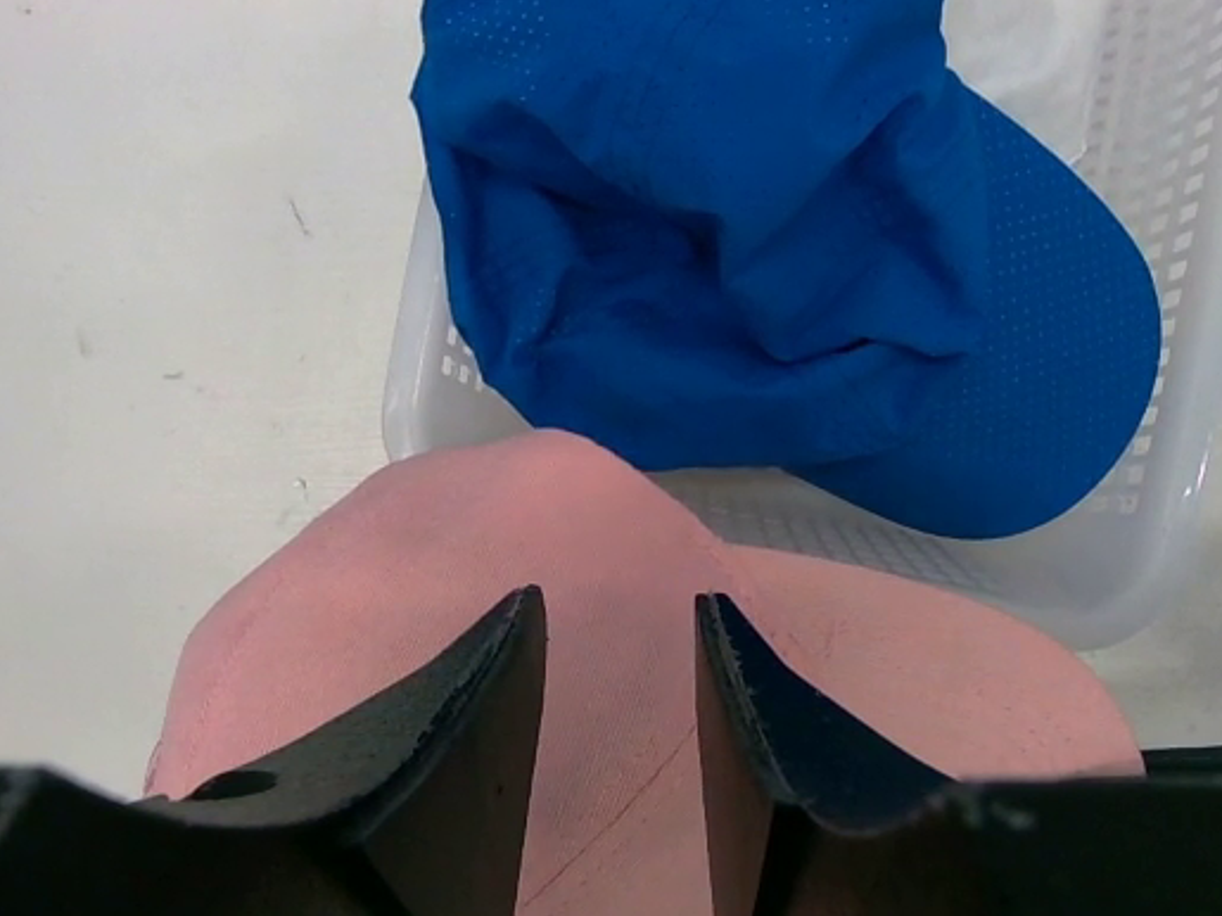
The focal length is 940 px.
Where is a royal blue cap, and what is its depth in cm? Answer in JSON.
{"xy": [746, 238], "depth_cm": 23.5}
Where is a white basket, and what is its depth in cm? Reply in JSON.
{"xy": [1194, 48], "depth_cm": 33.2}
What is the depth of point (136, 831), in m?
0.038
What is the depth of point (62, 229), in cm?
40.4
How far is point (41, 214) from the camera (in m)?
0.404
